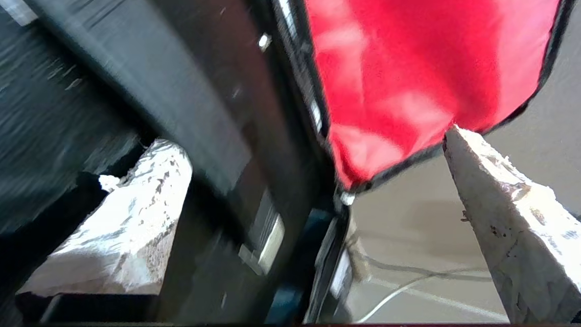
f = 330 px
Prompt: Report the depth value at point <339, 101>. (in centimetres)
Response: 24.6 centimetres

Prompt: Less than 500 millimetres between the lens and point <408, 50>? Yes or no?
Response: yes

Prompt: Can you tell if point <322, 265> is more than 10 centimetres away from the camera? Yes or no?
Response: yes

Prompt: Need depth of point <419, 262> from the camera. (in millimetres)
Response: 627 millimetres

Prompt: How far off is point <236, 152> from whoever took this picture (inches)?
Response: 6.4 inches

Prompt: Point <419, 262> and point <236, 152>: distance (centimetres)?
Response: 57.2 centimetres

